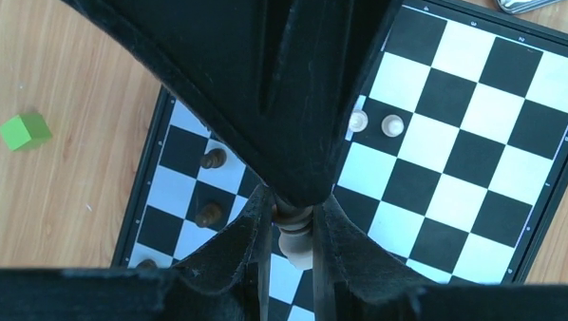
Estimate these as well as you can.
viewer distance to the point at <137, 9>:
2.6 inches
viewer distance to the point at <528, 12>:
11.7 inches
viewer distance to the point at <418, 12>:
11.5 inches
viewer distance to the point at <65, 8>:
14.2 inches
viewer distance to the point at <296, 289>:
13.3 inches
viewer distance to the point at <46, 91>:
14.7 inches
